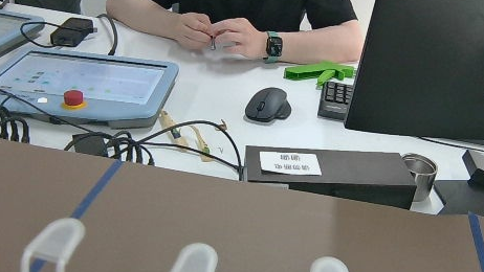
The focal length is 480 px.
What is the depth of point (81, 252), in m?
0.423
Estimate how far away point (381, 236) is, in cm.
49.6
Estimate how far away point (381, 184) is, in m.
0.639
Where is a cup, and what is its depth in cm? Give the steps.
Pixel: (422, 170)
Edges: (417, 153), (427, 196)
Size in the image = √((427 - 417)² + (196 - 153)²) = 44 px
True size ≈ 6.7 cm
Distance = focal length · true size / size in the image = 480 · 6.7 / 44 = 73.1 cm
